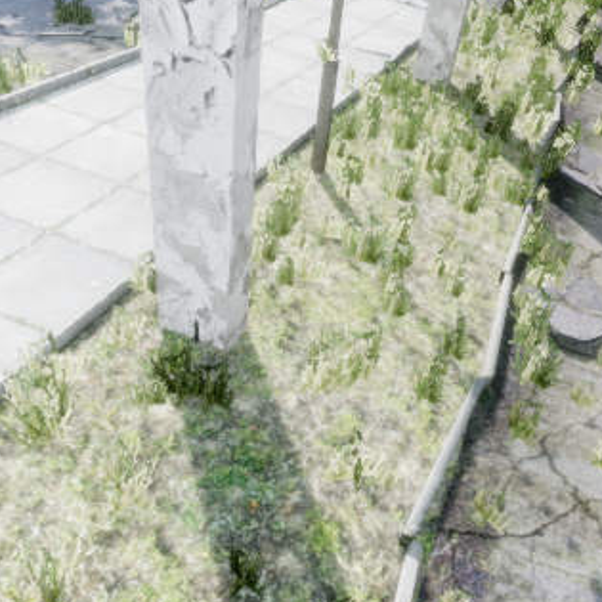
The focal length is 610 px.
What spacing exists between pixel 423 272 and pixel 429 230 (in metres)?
0.78

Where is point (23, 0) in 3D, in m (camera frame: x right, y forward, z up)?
(-4.41, 10.51, 4.92)

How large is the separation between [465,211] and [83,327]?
416cm

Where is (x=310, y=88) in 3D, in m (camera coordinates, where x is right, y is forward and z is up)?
(0.18, 9.08, 3.20)

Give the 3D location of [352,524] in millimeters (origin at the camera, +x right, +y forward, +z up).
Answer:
(345, 3863, -1367)

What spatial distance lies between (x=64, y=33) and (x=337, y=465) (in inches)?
325

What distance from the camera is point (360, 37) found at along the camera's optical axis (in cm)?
1130

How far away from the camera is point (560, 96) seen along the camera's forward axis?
384 inches

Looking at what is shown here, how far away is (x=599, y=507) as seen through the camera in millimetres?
4018

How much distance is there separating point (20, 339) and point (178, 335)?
109 cm

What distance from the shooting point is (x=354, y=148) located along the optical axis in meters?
7.75

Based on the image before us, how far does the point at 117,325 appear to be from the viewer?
4.84m

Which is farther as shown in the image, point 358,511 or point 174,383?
point 174,383

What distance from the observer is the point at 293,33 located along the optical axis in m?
11.0

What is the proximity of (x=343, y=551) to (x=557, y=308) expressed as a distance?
3.17m

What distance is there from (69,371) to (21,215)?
7.17 feet

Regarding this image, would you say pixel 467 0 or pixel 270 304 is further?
pixel 467 0

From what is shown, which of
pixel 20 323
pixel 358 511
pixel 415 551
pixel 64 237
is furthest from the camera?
pixel 64 237

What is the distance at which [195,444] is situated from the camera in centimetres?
425

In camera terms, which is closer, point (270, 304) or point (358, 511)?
point (358, 511)

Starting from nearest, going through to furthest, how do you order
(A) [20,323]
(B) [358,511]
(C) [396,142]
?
(B) [358,511]
(A) [20,323]
(C) [396,142]

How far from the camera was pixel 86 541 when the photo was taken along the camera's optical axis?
373cm

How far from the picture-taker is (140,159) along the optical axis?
6990mm
